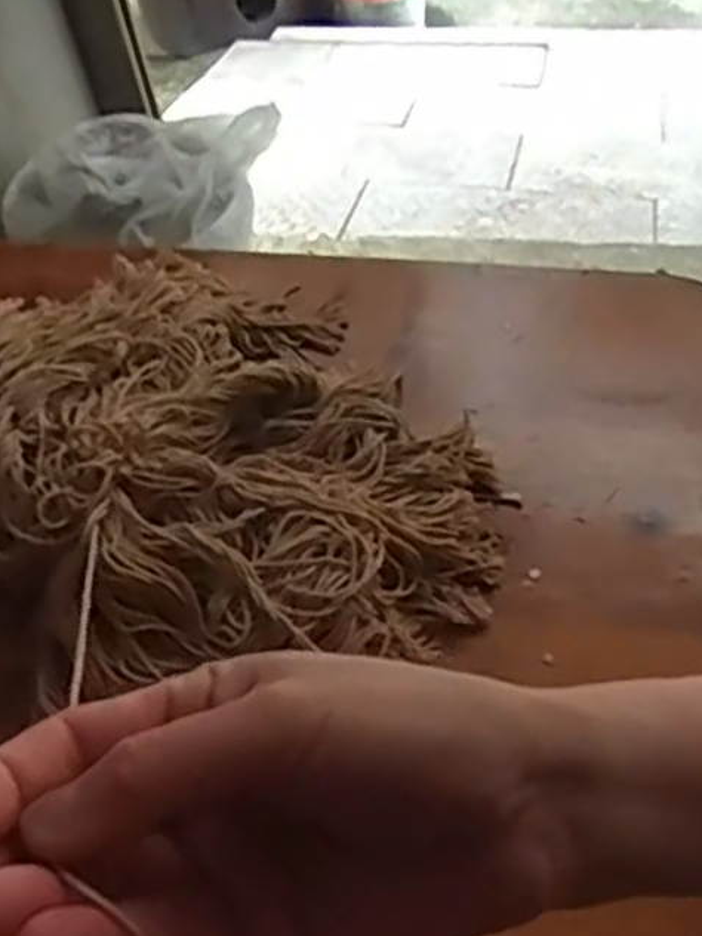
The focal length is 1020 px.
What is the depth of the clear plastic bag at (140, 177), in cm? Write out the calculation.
Edge pixels: (3, 195), (252, 195)
Real size ≈ 30.8 cm
Apparent size = 252 − 3 = 249 px
Distance from the camera = focal length × real size / apparent size = 1020 × 30.8 / 249 = 126.2 cm
